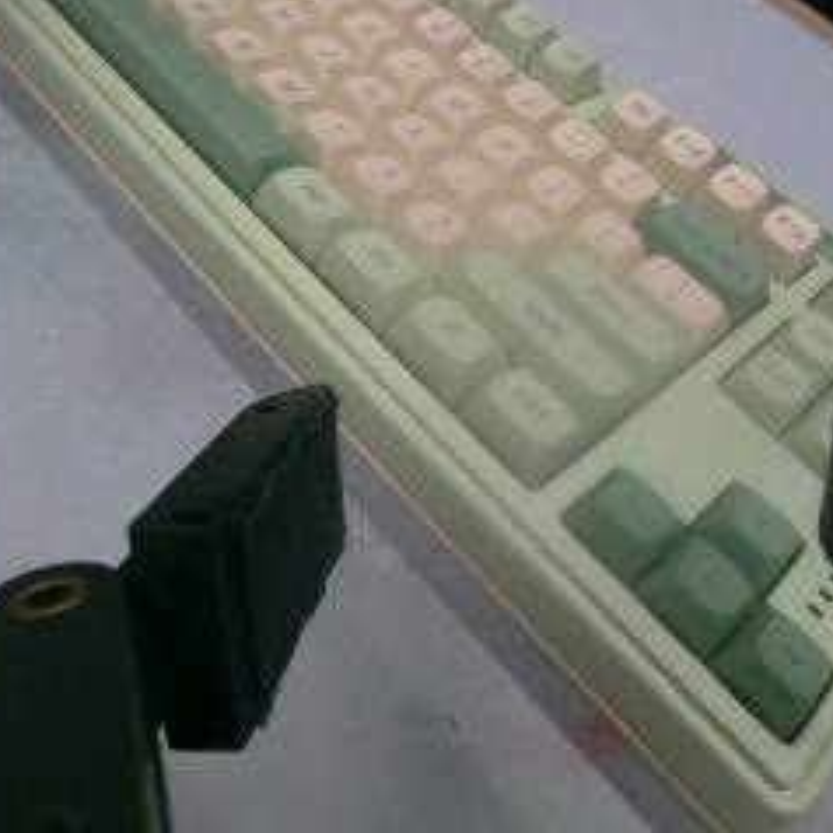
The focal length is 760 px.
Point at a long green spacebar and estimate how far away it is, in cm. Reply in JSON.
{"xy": [218, 124], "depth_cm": 17.6}
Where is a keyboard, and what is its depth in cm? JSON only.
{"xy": [502, 253], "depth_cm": 18.1}
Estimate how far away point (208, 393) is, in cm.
16.6
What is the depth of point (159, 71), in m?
0.18
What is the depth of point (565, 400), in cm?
16.1
